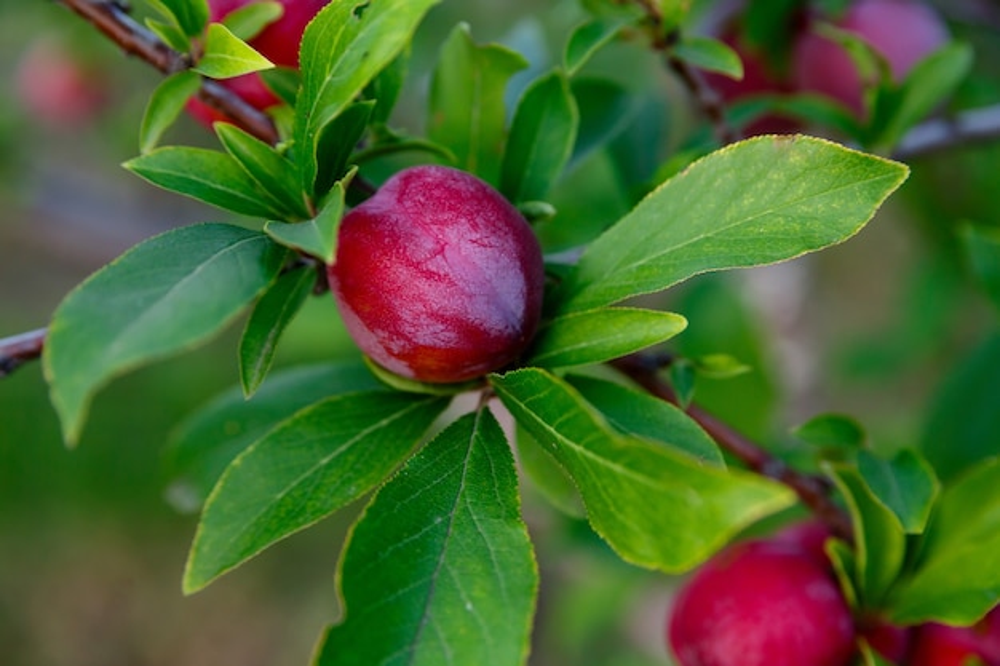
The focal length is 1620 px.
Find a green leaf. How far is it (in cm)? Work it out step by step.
Pixel: (735, 216)
Edges: (566, 286), (901, 165)
Size in pixels = sqrt((901 - 566)**2 + (286 - 165)**2) = 356 px
Actual size ~ 6.5 cm
Distance from the camera = focal length * actual size / size in pixels = 1620 * 6.5 / 356 = 29.6 cm
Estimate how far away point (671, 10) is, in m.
0.353
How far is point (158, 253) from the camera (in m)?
0.273
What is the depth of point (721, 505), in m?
0.247
